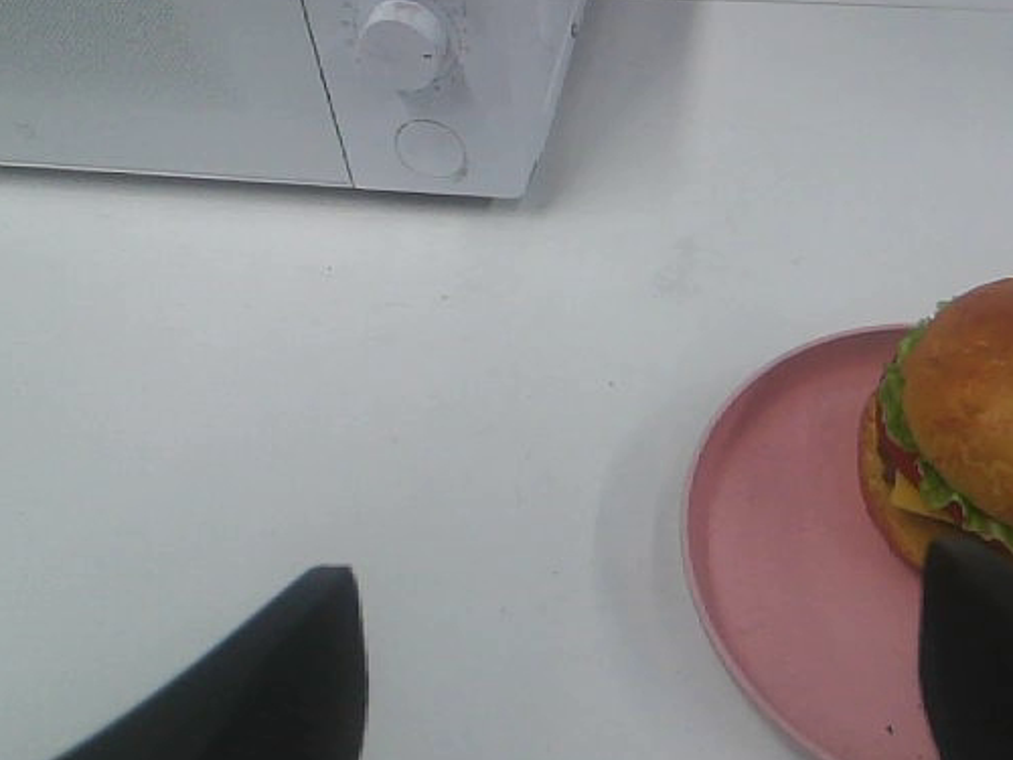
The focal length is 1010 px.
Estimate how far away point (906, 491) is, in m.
0.381
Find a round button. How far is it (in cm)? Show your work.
Position in the image: (432, 150)
Edge pixels: (398, 148), (464, 148)
Apparent span = 464 - 398 = 66 px
Real span: about 3.5 cm
Distance = focal length * real span / apparent span = 1010 * 3.5 / 66 = 53.6 cm
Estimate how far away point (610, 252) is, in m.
0.528
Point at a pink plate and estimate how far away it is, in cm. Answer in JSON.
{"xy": [805, 598], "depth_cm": 39.2}
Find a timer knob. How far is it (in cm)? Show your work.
Position in the image: (406, 45)
Edge pixels: (385, 80), (427, 9)
Apparent span = sqrt((427 - 385)^2 + (80 - 9)^2) = 82 px
Real span: about 3.8 cm
Distance = focal length * real span / apparent span = 1010 * 3.8 / 82 = 46.8 cm
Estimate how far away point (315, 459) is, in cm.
43.9
